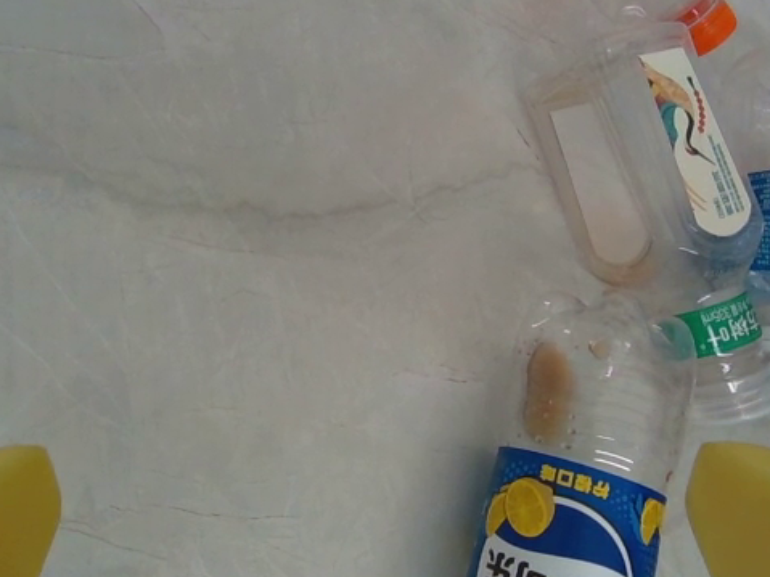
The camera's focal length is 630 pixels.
Q: In photo terms, if a rope tied to the Pepsi bottle at (569, 527) is pulled rightwards, does the Pepsi bottle at (569, 527) move toward the centre or away from the centre?
A: Away from the centre.
Q: If each object's y is its pixel distance from the top edge of the image, which is farther from zero, the white-labelled bottle at (650, 158) or the Pepsi bottle at (569, 527)?
A: The Pepsi bottle.
